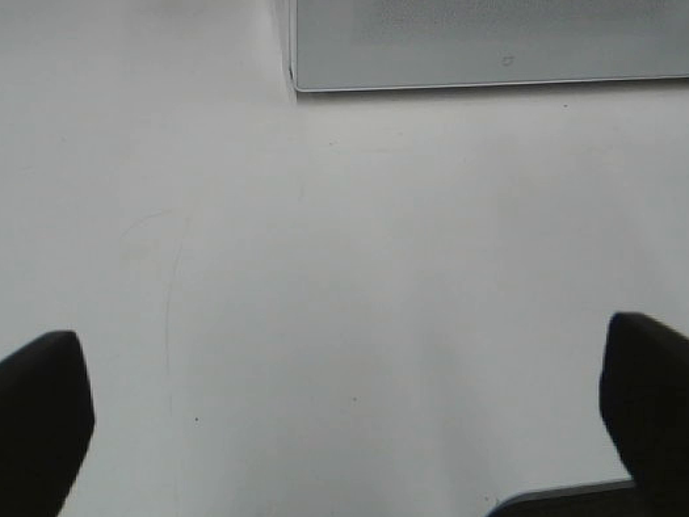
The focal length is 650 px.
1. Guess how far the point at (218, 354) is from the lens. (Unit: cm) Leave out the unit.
38.3
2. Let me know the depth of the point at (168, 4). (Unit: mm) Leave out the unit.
594
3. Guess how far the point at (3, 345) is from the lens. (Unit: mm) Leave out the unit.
378
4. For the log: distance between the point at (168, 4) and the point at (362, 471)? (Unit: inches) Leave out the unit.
18.1
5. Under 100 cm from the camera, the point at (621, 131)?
yes
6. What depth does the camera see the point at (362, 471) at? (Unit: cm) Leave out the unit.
34.8
